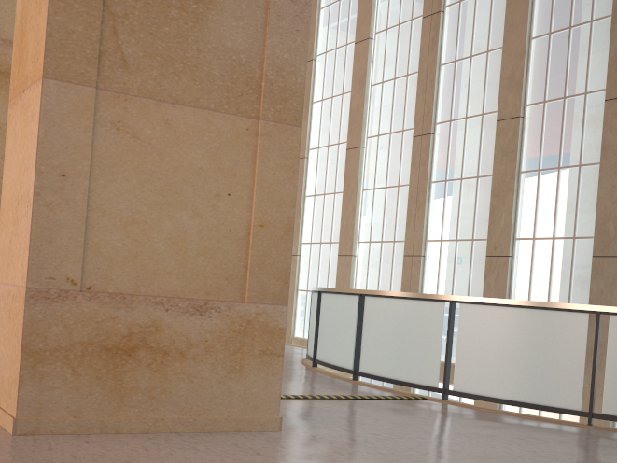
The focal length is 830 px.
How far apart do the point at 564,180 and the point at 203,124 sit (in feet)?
43.5

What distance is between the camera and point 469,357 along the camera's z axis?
13494mm

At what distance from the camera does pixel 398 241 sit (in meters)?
25.1

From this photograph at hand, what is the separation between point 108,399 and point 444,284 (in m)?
16.0

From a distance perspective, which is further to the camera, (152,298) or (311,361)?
(311,361)

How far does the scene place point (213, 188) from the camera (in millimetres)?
9075

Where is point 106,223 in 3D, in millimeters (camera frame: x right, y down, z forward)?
(-2075, -84, 8403)

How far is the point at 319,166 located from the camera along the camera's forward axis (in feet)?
95.8

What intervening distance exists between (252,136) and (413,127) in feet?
53.6

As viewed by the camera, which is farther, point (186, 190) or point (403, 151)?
point (403, 151)

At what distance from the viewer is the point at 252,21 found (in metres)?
9.39

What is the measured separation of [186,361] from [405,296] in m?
6.55

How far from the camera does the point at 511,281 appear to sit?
21.1 meters

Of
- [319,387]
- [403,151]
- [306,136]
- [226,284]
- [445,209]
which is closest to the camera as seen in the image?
[226,284]

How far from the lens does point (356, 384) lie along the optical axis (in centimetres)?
1534

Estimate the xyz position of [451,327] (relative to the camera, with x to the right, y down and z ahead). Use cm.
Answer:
(236, 159, 1382)

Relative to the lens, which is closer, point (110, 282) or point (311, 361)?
point (110, 282)

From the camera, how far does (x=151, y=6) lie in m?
8.74

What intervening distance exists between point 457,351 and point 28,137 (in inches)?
317

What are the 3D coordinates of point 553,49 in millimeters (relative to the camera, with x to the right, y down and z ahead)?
(5921, -4371, 20932)

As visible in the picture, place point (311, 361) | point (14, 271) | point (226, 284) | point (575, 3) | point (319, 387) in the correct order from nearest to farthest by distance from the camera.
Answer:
point (14, 271)
point (226, 284)
point (319, 387)
point (311, 361)
point (575, 3)

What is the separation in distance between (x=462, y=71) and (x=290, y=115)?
15002 millimetres

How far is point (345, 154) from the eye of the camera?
91.7 feet
